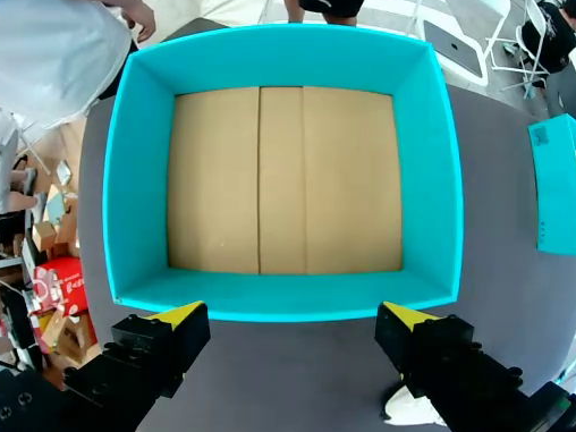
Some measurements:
What is the Euclidean distance between the box seen at 137,187 and point 398,323? Use inches. Format: JSON Answer: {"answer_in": 12.0}
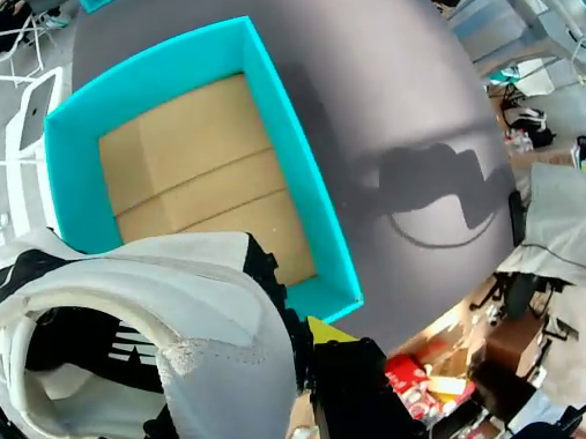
What is the Euclidean distance between point 289,173 and point 288,163? Use inches. Format: JSON Answer: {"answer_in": 0.8}
